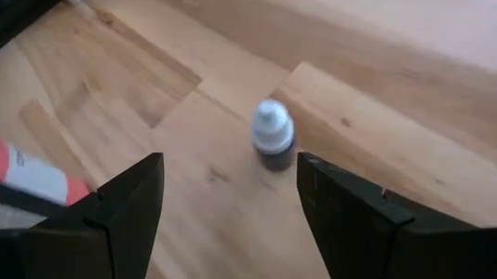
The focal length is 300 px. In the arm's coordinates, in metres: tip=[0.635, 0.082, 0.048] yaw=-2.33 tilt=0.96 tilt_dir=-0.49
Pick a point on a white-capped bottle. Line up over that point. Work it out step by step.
White-capped bottle: pixel (273, 136)
Spot straight below the gripper: (258, 195)
Error right in the image ≈ 0.014 m
Error up in the image ≈ 0.012 m
Image right, in the arm's axes = (cos(yaw), sin(yaw)) = (cos(-2.33), sin(-2.33)) = (-0.688, -0.725)
Image up, in the arm's axes = (-sin(yaw), cos(yaw)) = (0.725, -0.688)
Move = error right · image right + error up · image up = 0.014 · (-0.688, -0.725) + 0.012 · (0.725, -0.688) = (-0.001, -0.018) m
Target = tip + move = (0.635, 0.082) + (-0.001, -0.018) = (0.634, 0.064) m
Distance to move = √((-0.001)² + (-0.018)²) = 0.018 m
Lined up to begin with (within 0.02 m)? 0.018 < 0.02, so yes
